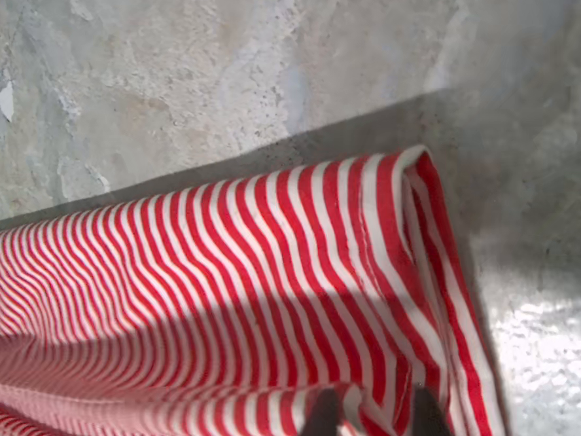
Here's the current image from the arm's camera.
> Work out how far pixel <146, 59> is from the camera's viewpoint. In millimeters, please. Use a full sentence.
The depth of pixel <146, 59> is 170mm.
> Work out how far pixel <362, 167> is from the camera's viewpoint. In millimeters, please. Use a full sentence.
The depth of pixel <362, 167> is 107mm.
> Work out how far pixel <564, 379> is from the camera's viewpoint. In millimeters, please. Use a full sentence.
The depth of pixel <564, 379> is 108mm.
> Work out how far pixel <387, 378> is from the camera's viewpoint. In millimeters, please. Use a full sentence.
The depth of pixel <387, 378> is 127mm.
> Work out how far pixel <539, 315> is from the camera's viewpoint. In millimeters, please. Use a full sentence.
The depth of pixel <539, 315> is 107mm.
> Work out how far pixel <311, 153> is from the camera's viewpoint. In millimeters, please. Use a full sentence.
The depth of pixel <311, 153> is 136mm.
